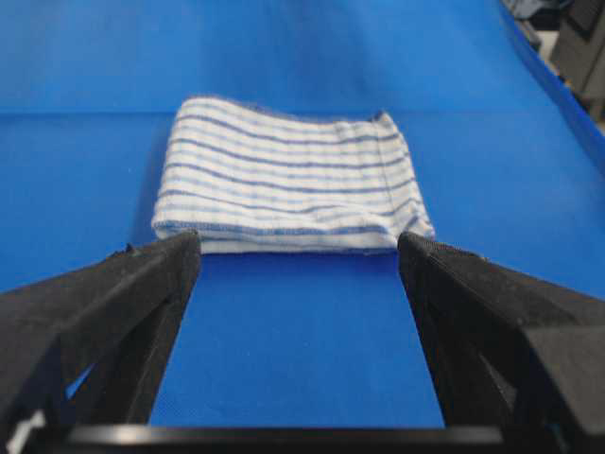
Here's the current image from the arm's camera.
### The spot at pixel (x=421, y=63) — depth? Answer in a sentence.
It's about 57.2 centimeters away.

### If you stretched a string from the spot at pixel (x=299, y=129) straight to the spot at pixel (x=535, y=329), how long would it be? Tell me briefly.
About 39.2 centimeters.

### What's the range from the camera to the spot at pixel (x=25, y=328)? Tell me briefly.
Roughly 9.2 centimeters from the viewpoint.

